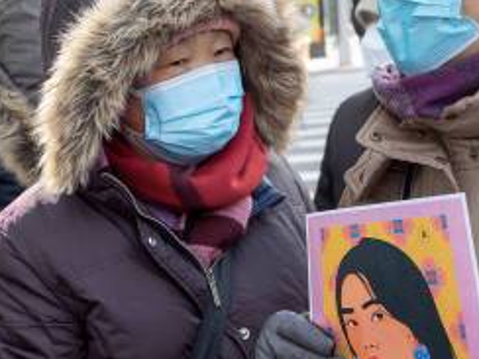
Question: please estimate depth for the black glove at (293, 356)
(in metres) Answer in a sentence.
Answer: The black glove at (293, 356) sits about 1.56 m away.

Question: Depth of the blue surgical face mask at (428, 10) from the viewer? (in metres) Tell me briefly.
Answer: About 1.63 m.

